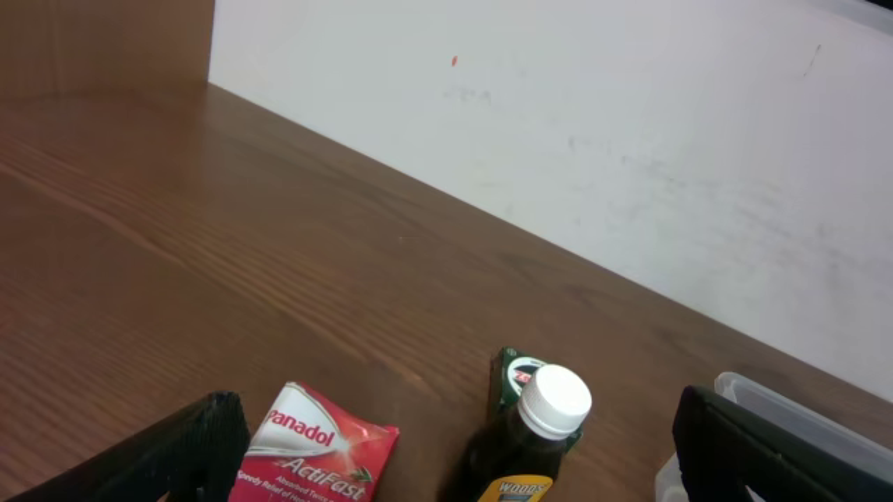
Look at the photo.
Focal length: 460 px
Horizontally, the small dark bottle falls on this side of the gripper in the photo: right
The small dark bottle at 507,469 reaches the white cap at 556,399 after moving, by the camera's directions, 2.0 centimeters to the right, 3.8 centimeters up and 1.3 centimeters back.
